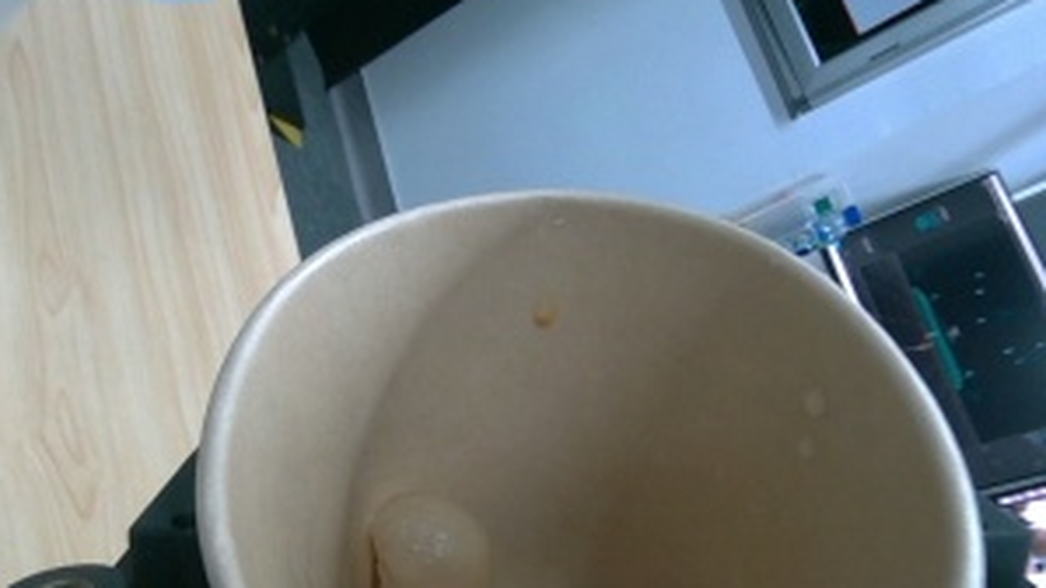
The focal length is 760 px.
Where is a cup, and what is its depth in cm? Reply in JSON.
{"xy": [708, 358], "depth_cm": 10.0}
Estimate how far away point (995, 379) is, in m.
1.524
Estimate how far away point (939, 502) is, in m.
0.071
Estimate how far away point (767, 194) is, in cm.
135.5
